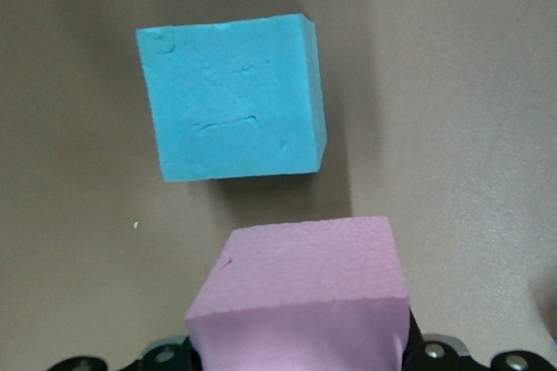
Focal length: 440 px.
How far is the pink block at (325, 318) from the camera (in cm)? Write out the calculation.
True size ~ 5.9 cm
Edge pixels: (187, 318), (408, 318)
Apparent size = 408 - 187 = 221 px
Distance from the camera = focal length * true size / apparent size = 440 * 5.9 / 221 = 11.7 cm
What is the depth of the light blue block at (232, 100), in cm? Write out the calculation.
True size ~ 5.7 cm
Edge pixels: (225, 23), (239, 176)
Apparent size = sqrt((239 - 225)**2 + (176 - 23)**2) = 154 px
Distance from the camera = focal length * true size / apparent size = 440 * 5.7 / 154 = 16.3 cm
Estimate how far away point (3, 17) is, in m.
0.221
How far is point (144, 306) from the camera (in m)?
0.249
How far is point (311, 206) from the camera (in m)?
0.231
